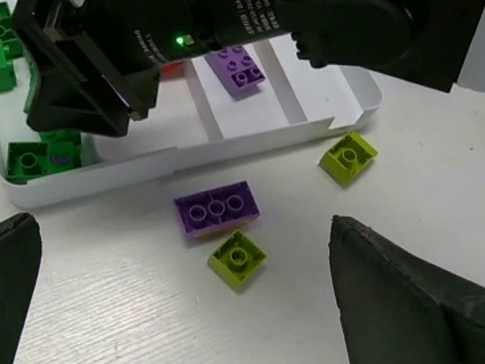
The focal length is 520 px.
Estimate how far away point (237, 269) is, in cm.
39.9
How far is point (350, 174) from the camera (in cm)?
45.0
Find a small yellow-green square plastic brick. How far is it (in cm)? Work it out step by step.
Location: (239, 257)
Edges: (220, 277), (252, 243)
Size in pixels = √((252 − 220)² + (277 − 243)²) = 47 px
Real size ≈ 3.6 cm
Distance = focal length × real size / size in pixels = 520 × 3.6 / 47 = 39.8 cm
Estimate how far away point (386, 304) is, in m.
0.102
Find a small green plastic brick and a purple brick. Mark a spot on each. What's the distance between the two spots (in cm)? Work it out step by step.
Small green plastic brick: pixel (346, 160), depth ≈ 45.6 cm
Purple brick: pixel (221, 209), depth ≈ 42.1 cm
Difference across the image ≈ 11.7 cm
Depth difference = 45.6 − 42.1 = 3.5 cm
Straight-line distance = √(difference across the image² + depth difference²) = √(11.7² + 3.5²) = 12.2 cm
